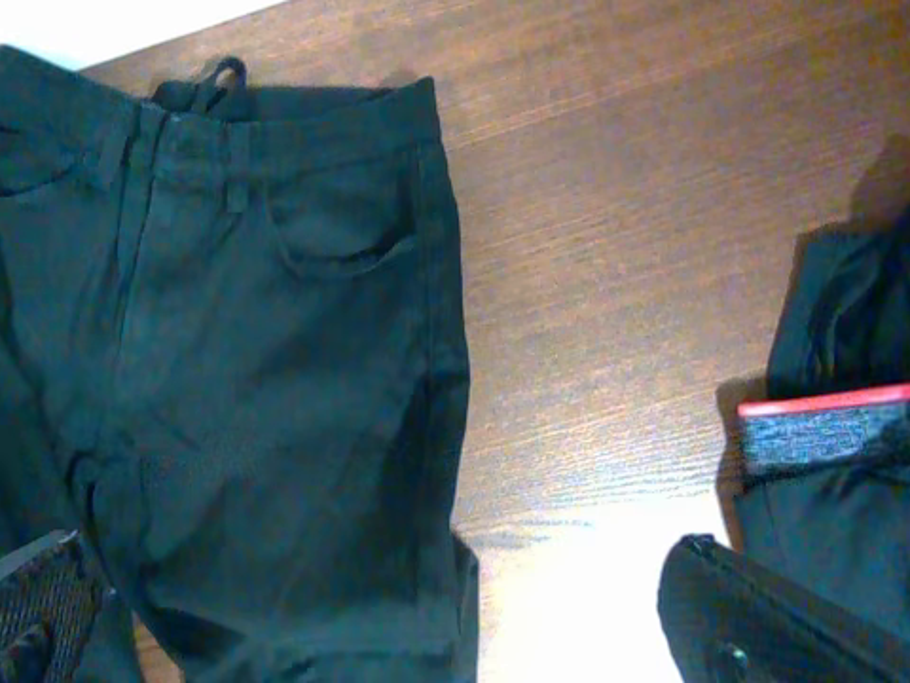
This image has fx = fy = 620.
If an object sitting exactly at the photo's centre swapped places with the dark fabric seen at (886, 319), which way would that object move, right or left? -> right
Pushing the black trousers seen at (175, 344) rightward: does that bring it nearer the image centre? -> yes
